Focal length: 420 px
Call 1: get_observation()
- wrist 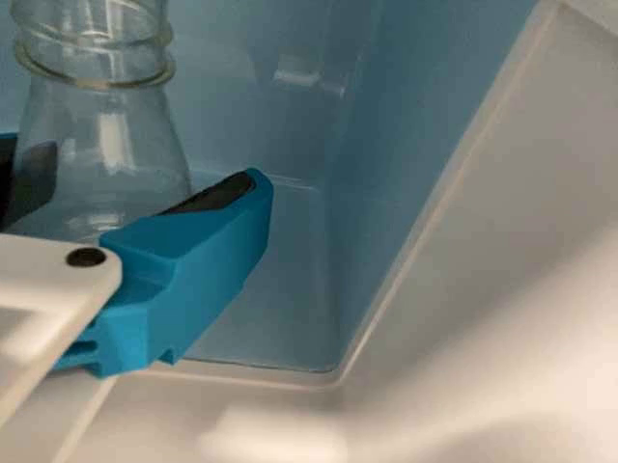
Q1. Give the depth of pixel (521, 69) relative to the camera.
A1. 9.3 centimetres

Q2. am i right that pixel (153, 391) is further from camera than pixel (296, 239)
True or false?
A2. False

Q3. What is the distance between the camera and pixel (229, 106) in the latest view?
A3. 23.3 centimetres

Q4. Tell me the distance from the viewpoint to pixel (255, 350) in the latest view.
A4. 19.0 centimetres

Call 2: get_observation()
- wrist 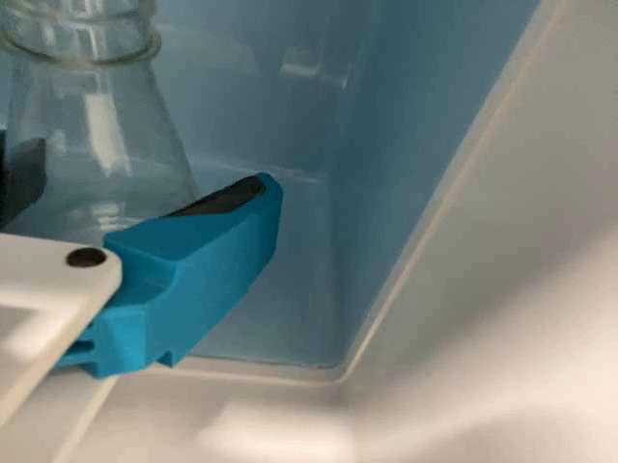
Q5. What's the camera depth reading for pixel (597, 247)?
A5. 6.8 centimetres

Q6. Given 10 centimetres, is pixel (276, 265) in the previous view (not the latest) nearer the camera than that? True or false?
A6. False

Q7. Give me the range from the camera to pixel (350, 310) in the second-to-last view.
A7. 18.3 centimetres

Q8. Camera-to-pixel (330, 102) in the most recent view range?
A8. 23.1 centimetres

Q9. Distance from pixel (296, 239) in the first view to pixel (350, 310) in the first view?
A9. 7.0 centimetres

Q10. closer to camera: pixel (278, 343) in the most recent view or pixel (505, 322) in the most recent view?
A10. Pixel (505, 322) in the most recent view

